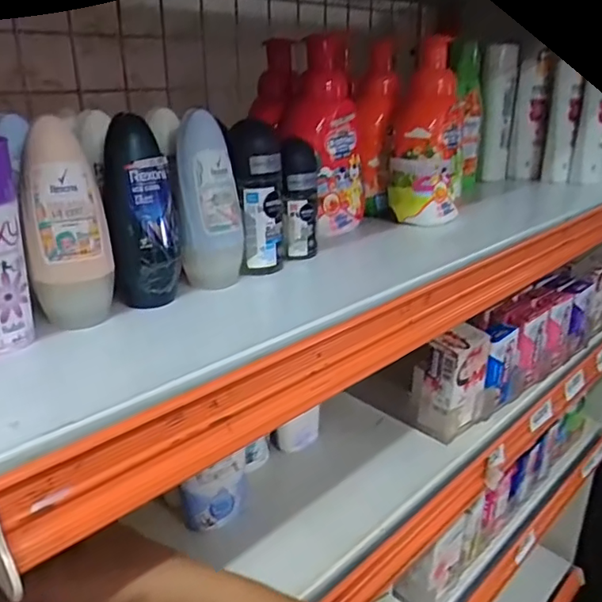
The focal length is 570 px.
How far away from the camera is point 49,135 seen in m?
0.293

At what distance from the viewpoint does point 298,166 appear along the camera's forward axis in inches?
16.46

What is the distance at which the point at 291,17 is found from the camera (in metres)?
0.725

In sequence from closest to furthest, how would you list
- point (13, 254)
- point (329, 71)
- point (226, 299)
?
point (13, 254)
point (226, 299)
point (329, 71)

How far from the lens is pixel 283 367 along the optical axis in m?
0.300

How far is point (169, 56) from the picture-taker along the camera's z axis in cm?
62.3

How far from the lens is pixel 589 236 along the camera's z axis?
599 mm

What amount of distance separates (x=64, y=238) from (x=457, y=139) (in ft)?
1.192

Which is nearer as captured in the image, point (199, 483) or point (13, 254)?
point (13, 254)

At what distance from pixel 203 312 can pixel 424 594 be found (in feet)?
1.430

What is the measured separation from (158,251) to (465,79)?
0.491 metres

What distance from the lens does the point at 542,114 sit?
2.407 feet

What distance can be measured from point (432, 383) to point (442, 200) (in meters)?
0.173

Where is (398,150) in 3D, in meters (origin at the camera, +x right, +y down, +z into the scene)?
(0.089, -0.136, 0.514)

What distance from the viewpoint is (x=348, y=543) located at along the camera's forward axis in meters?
0.466

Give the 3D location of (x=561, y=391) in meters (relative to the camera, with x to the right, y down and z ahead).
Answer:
(0.313, 0.109, 0.680)

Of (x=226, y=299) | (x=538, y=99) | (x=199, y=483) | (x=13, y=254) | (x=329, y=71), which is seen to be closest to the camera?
(x=13, y=254)

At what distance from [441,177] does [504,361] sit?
20.7 centimetres

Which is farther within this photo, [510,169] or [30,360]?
[510,169]

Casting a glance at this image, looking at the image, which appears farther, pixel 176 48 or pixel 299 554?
pixel 176 48

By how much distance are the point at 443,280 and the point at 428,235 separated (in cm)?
16.7

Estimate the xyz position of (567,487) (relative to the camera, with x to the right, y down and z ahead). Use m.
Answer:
(0.405, 0.284, 0.861)

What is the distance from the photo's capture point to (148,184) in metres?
0.325
